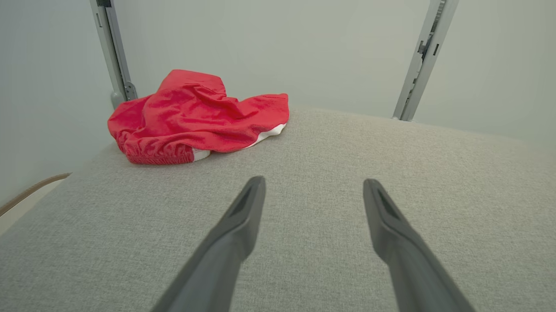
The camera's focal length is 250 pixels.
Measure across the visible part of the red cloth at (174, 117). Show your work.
True span ≈ 25.8 cm
Edges: (110, 133), (270, 94)
Span in the image = √((270 − 110)² + (133 − 94)²) = 165 px
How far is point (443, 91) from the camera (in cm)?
84.5
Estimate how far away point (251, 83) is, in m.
0.864
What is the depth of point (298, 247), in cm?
23.4
